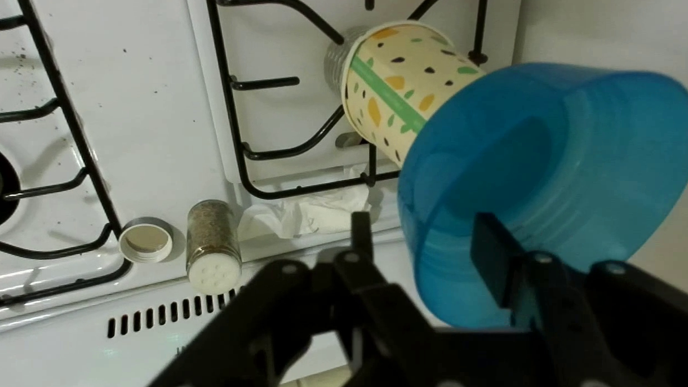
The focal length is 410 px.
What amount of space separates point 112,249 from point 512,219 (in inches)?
13.95

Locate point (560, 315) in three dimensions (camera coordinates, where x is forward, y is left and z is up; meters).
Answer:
(0.091, -0.049, -0.028)

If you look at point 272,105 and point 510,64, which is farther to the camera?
point 510,64

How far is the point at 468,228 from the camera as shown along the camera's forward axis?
8.15 inches

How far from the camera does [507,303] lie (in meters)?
0.14

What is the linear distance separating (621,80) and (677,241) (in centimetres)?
24.5

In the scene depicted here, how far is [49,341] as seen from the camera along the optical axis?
36.8cm

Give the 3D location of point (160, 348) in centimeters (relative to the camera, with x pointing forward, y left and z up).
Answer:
(36.5, 16.4, -13.9)

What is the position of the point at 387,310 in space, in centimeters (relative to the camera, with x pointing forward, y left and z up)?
(9.3, -1.0, -2.7)

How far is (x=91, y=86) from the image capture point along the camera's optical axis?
0.31 meters

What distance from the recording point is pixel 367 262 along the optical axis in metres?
0.12

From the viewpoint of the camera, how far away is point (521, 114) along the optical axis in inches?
4.96

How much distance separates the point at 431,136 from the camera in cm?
15.3

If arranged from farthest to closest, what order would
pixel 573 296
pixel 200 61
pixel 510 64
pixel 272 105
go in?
pixel 510 64, pixel 272 105, pixel 200 61, pixel 573 296

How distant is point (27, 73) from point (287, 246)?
0.871ft

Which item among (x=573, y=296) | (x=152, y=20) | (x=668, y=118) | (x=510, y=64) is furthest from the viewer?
(x=510, y=64)

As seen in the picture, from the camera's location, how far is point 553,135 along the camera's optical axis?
0.627 feet

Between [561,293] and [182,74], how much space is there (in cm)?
31.6

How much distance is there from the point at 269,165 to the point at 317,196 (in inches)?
2.35

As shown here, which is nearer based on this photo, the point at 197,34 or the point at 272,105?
the point at 197,34

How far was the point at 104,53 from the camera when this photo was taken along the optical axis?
30.6cm

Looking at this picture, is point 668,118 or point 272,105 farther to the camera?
point 272,105

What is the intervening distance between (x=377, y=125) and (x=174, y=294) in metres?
0.28
